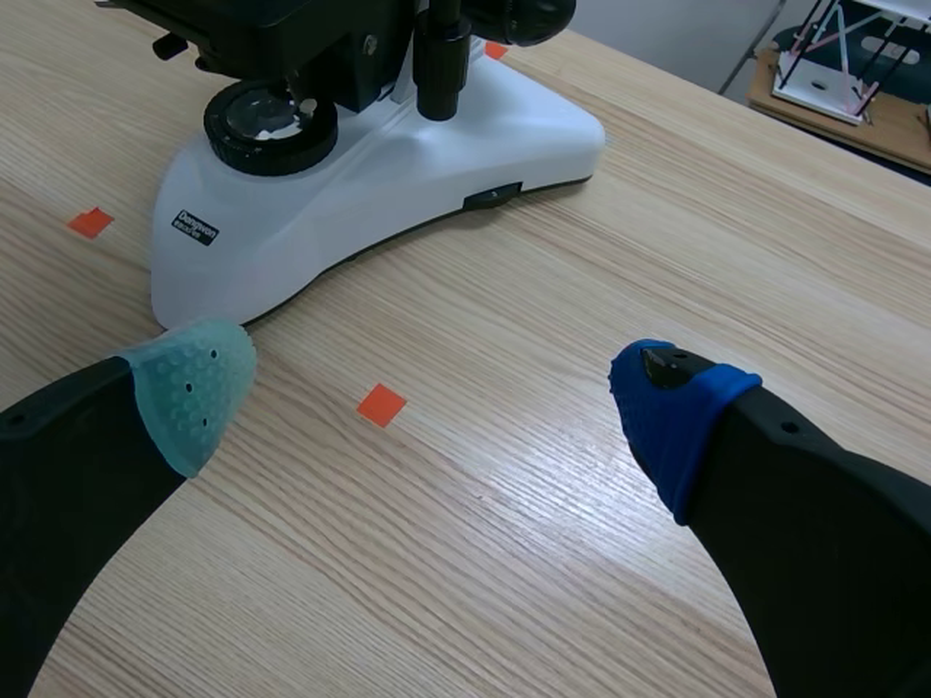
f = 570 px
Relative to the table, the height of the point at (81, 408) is 20.4 cm.
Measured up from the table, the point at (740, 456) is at 20.8 cm.
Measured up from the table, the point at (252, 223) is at 6.3 cm.
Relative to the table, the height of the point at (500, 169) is 4.1 cm.
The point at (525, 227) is 0.0 cm above the table.
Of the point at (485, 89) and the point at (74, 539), the point at (485, 89) is lower.
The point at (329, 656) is 0.0 cm above the table.
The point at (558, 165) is 3.0 cm above the table.
